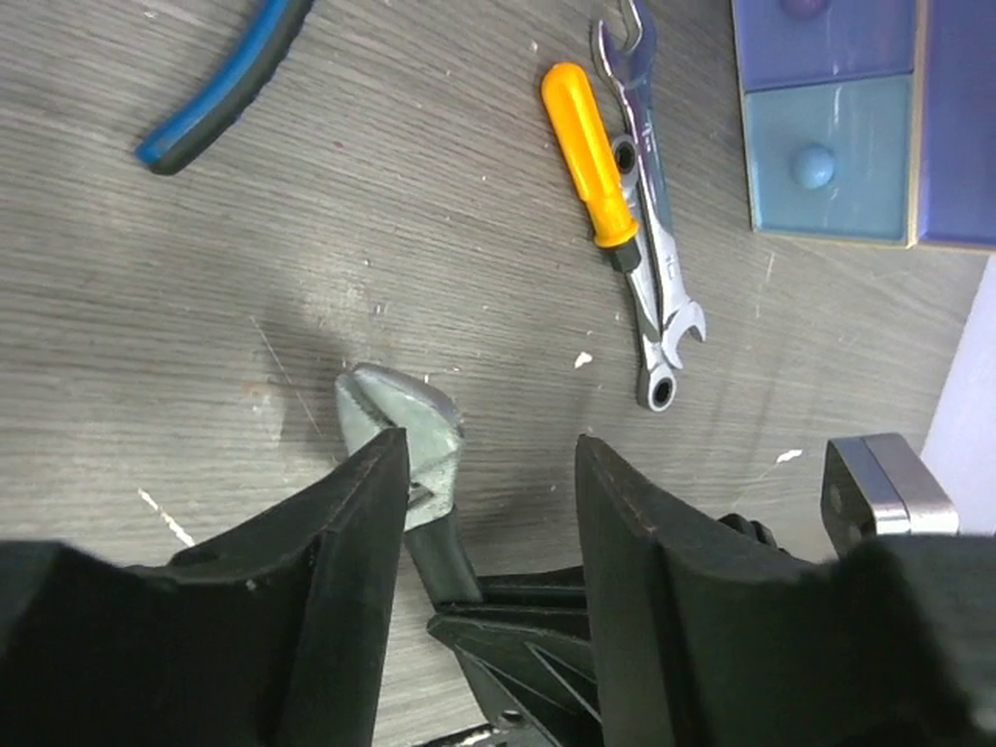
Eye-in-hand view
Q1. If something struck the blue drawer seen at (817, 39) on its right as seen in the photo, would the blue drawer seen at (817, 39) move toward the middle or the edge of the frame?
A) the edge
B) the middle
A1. B)

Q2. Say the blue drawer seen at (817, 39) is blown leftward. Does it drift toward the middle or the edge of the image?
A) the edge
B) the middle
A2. B)

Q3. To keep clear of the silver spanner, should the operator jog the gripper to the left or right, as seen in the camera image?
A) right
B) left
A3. B)

